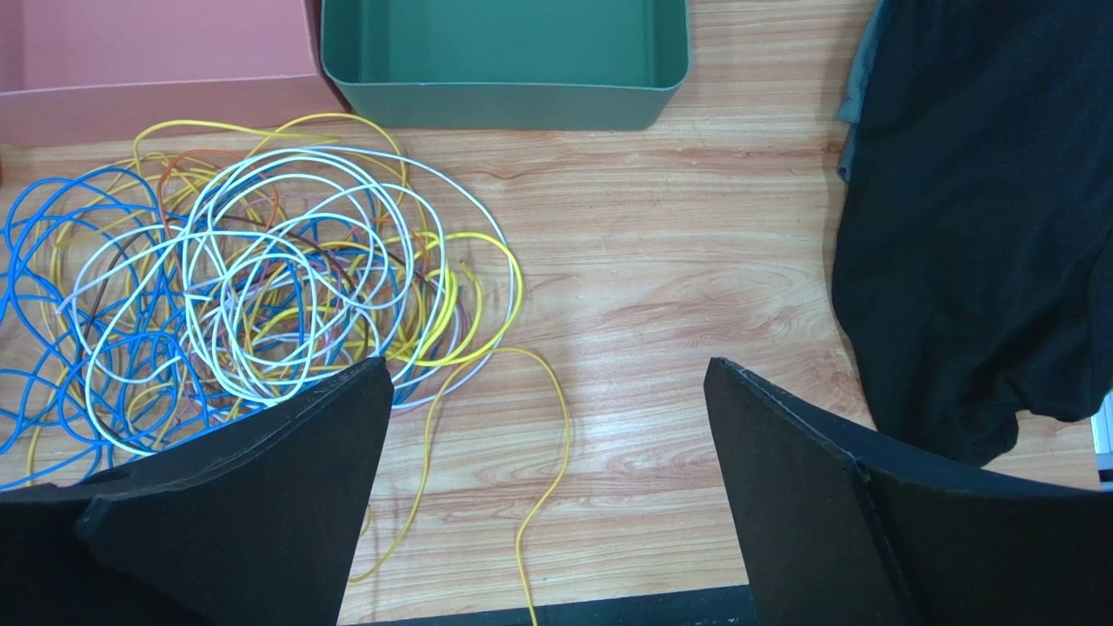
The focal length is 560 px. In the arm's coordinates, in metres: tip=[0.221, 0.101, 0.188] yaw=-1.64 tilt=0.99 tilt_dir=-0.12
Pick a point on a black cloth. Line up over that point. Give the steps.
Black cloth: at (971, 281)
Where the gripper would land: (530, 372)
Offset right in the picture ≈ 0.248 m
Offset up in the picture ≈ 0.049 m
Picture right, in the arm's axes = (cos(yaw), sin(yaw)) = (cos(-1.64), sin(-1.64)) = (-0.069, -0.998)
Picture up, in the arm's axes = (-sin(yaw), cos(yaw)) = (0.998, -0.069)
Move = offset right · picture right + offset up · picture up = 0.248 · (-0.069, -0.998) + 0.049 · (0.998, -0.069) = (0.032, -0.251) m
Goal = tip + move = (0.221, 0.101) + (0.032, -0.251) = (0.253, -0.150) m
Distance to move = √(0.032² + (-0.251)²) = 0.253 m
Lined up to begin with (within 0.02 m)? 0.253 ≥ 0.02, so no
